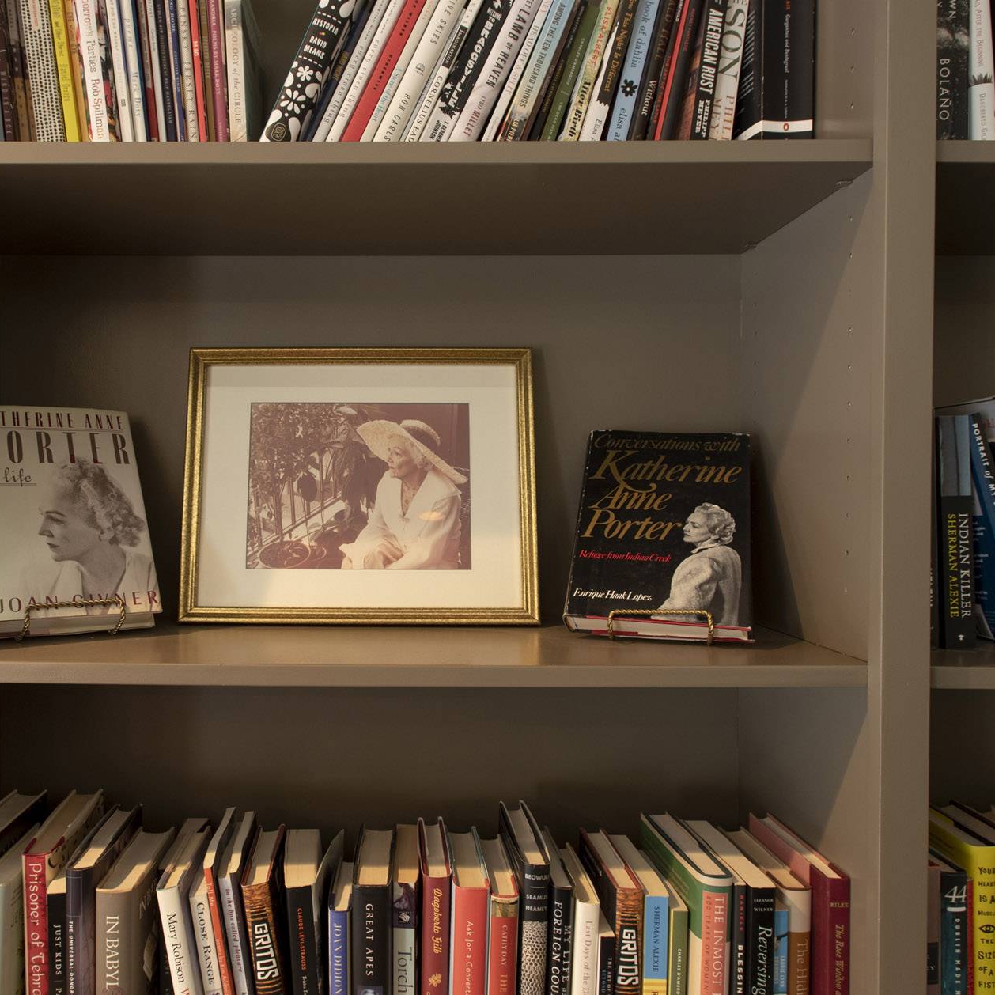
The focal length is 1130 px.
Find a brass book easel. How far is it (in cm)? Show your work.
Location: (76, 605)
Edges: (21, 620), (126, 605)
Size in pixels = sqrt((126 - 21)^2 + (620 - 605)^2) = 106 px
Actual size ≈ 10.6 cm
Depth = focal length * actual size / size in pixels = 1130 * 10.6 / 106 = 113.0 cm
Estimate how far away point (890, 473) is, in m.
0.96
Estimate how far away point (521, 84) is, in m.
1.06
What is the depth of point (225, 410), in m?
1.25
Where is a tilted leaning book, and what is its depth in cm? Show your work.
Location: (56, 522)
Edges: (29, 407), (83, 630)
Size in pixels = sqrt((83 - 29)^2 + (630 - 407)^2) = 229 px
Actual size ≈ 23.4 cm
Depth = focal length * actual size / size in pixels = 1130 * 23.4 / 229 = 115.5 cm
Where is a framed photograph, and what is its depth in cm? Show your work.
Location: (360, 487)
Edges: (185, 487), (532, 487)
Size in pixels = 532 - 185 = 347 px
Actual size ≈ 38.0 cm
Depth = focal length * actual size / size in pixels = 1130 * 38.0 / 347 = 123.7 cm
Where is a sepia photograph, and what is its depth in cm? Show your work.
Location: (358, 487)
Edges: (250, 485), (467, 487)
Size in pixels = sqrt((467 - 250)^2 + (487 - 485)^2) = 217 px
Actual size ≈ 23.8 cm
Depth = focal length * actual size / size in pixels = 1130 * 23.8 / 217 = 123.9 cm
